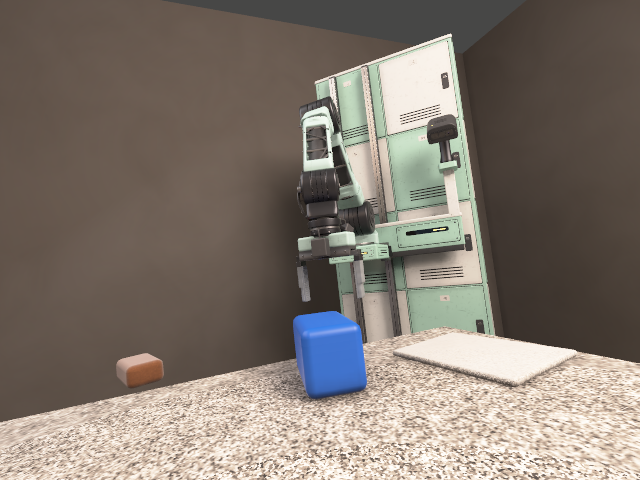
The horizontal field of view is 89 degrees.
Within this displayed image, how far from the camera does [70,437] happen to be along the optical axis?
473 mm

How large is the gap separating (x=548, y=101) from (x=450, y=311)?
1.89 m

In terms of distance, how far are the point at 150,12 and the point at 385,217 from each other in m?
1.90

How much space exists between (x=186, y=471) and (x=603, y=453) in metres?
0.42

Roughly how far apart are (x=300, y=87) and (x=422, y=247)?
1589mm

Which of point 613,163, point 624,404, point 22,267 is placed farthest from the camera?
point 613,163

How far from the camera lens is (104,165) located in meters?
1.76

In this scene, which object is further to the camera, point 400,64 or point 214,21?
point 214,21

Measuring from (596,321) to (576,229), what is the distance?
0.58 meters

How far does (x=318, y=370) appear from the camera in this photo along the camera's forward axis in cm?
50.4

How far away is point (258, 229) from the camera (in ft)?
6.65

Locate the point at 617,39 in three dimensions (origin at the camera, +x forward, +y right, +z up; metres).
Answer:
(1.833, 1.663, 1.121)

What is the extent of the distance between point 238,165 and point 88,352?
127.6 centimetres

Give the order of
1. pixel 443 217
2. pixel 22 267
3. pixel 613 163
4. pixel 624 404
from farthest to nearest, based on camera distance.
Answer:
1. pixel 613 163
2. pixel 22 267
3. pixel 443 217
4. pixel 624 404

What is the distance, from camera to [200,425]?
1.529ft

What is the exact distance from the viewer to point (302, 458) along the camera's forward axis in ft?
1.18

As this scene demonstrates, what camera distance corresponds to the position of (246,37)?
2.13 m

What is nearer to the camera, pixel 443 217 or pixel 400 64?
pixel 443 217

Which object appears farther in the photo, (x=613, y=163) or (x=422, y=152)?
(x=613, y=163)

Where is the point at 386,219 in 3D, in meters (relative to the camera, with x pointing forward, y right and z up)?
(1.261, 0.256, 0.079)

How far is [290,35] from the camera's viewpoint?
7.385 feet

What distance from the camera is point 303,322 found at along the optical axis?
1.910ft

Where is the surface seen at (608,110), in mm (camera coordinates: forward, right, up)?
(1896, 1668, 749)
